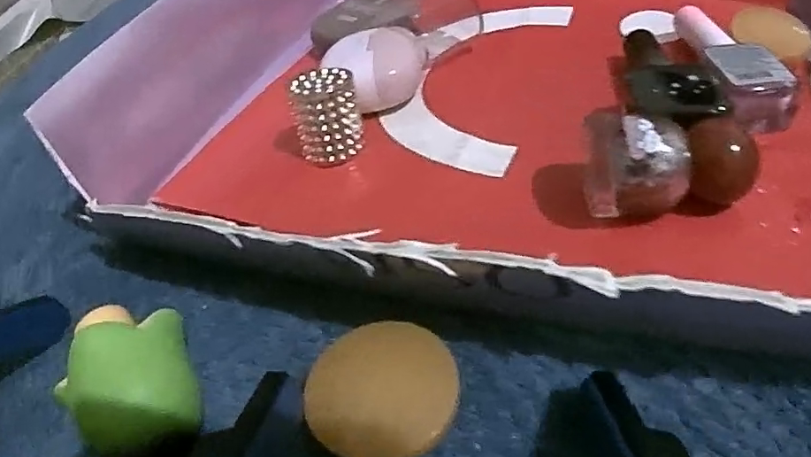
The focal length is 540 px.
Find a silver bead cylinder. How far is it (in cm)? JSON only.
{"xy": [329, 120], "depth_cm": 19.2}
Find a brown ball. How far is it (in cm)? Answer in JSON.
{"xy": [722, 163], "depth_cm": 14.1}
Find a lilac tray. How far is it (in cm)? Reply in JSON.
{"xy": [700, 319], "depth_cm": 10.6}
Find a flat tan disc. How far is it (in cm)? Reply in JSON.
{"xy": [382, 393], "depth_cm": 12.1}
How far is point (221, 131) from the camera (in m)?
0.236
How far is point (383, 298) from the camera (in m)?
0.158
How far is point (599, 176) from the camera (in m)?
0.150
